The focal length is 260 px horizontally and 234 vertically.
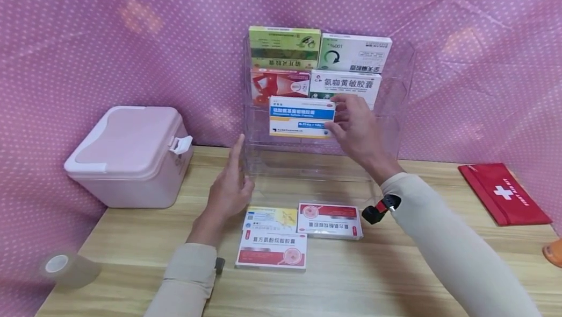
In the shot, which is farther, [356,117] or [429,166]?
[429,166]

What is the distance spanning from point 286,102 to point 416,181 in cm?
27.2

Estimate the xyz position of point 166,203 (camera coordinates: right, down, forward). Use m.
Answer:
(-0.250, 0.111, 0.586)

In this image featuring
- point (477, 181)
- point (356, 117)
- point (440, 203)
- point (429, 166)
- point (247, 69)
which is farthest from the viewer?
point (429, 166)

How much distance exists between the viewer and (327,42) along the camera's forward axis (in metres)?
0.458

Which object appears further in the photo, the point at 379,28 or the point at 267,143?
the point at 267,143

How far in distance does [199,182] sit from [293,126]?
0.963 feet

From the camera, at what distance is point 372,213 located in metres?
0.415

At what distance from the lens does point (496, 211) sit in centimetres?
56.7

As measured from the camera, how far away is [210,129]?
692mm

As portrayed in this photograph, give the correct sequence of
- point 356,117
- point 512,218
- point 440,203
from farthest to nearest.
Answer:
point 512,218, point 356,117, point 440,203

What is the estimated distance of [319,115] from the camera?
0.493 metres

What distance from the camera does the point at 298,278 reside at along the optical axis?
478 mm

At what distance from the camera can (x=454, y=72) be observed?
50.2 centimetres

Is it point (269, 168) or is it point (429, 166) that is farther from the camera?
point (429, 166)

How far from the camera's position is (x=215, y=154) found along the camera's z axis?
723 millimetres

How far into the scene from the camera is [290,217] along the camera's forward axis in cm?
55.3

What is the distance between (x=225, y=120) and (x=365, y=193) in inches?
15.32

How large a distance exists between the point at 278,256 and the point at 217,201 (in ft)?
0.545

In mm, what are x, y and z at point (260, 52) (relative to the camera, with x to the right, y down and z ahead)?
(-38, -217, 487)

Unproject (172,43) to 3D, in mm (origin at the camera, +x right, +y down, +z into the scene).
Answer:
(-205, -240, 509)

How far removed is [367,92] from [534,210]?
0.522 m

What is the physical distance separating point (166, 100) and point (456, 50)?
0.633 metres
